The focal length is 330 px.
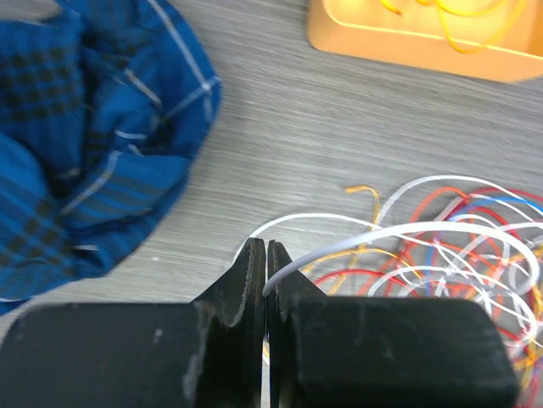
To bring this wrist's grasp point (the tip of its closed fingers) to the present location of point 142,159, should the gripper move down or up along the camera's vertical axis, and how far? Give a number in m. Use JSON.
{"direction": "up", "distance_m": 0.043}

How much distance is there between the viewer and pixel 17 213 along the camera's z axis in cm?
15.3

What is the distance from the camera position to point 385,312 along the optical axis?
0.109 feet

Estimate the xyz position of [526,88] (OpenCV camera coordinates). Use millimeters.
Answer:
(207, -95, 268)

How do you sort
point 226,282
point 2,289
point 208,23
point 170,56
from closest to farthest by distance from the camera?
point 226,282 < point 2,289 < point 170,56 < point 208,23

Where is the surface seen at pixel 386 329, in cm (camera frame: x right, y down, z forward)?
(1.1, 1.2, 3.2)

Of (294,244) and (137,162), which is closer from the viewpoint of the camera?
(137,162)

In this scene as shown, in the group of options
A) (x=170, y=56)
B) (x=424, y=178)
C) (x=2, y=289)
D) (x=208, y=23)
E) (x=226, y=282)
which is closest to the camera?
(x=226, y=282)

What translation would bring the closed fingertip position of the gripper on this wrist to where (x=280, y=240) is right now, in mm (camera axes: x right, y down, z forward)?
(10, 9, 118)

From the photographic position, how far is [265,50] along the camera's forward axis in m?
0.24

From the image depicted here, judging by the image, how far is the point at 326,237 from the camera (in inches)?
10.66

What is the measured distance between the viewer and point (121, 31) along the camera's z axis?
0.20m

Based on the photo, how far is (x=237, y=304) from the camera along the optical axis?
0.244 feet

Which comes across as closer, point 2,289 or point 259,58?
point 2,289

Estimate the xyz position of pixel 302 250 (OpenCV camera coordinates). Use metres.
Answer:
(0.024, 0.036, 0.271)

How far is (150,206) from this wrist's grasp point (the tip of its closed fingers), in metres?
0.08

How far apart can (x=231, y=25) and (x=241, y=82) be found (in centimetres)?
4.1

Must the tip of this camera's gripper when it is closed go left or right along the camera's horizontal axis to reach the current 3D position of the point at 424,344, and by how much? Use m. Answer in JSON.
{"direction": "right", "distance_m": 0.018}

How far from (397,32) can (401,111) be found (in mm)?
78

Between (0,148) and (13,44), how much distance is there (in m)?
0.07

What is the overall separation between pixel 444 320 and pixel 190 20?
10.20 inches

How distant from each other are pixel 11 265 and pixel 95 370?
16.7 cm

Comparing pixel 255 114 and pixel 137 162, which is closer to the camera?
pixel 137 162

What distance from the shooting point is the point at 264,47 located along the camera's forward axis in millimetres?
243

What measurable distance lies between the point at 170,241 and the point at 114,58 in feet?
0.43

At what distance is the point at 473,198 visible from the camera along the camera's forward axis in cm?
27.6

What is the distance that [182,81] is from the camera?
220 mm
